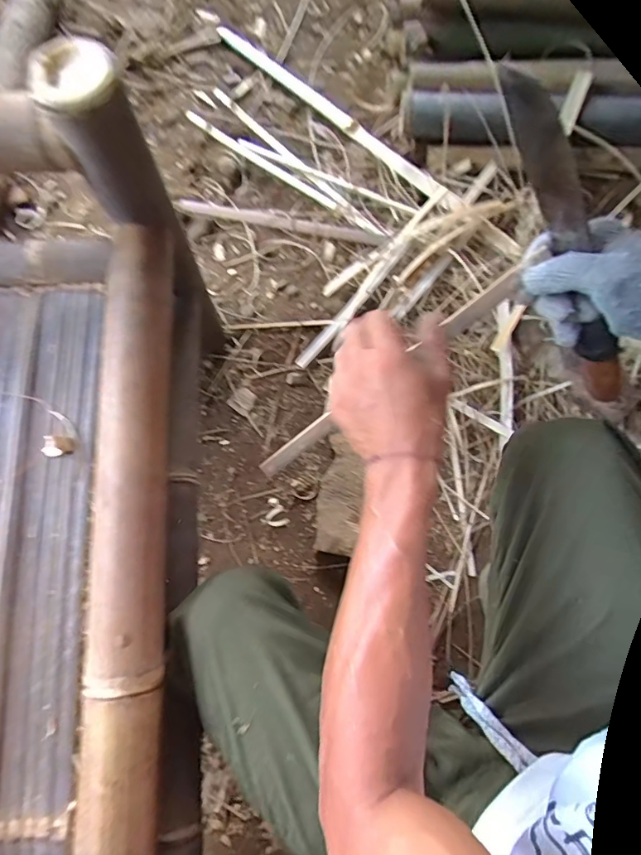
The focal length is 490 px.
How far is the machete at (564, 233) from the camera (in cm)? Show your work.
Endpoints: (524, 73), (611, 403)
Physical size ≈ 27.3 cm
Size in pixels = √((611 − 524)² + (403 − 73)²) = 341 px
Distance = focal length × physical size ÷ size in pixels = 490 × 27.3 ÷ 341 = 39.2 cm
